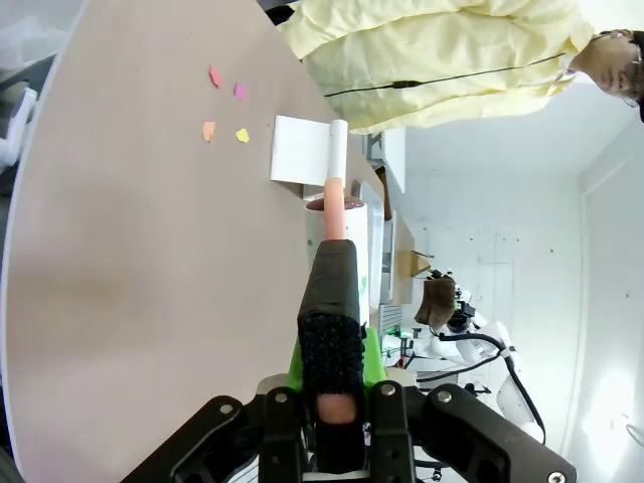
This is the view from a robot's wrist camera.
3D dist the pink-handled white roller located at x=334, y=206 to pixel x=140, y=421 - 27.2 centimetres
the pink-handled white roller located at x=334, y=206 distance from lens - 17.1 centimetres
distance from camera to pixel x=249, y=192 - 45.9 centimetres
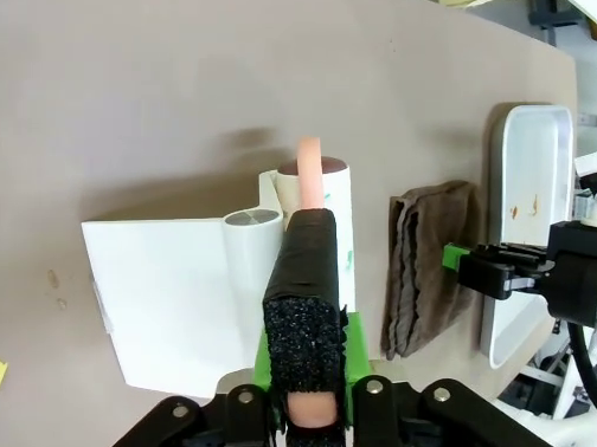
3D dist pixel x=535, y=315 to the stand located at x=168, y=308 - 66.7 centimetres
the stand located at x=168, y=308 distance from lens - 20.4 centimetres
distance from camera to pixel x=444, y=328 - 45.6 centimetres
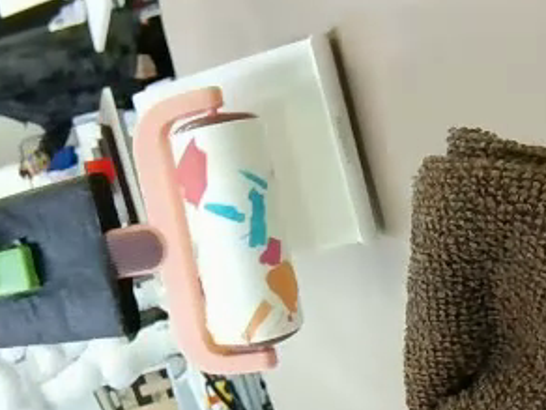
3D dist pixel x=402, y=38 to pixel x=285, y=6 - 13.3 centimetres
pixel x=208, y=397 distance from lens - 249.8 centimetres
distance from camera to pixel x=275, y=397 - 79.1 centimetres
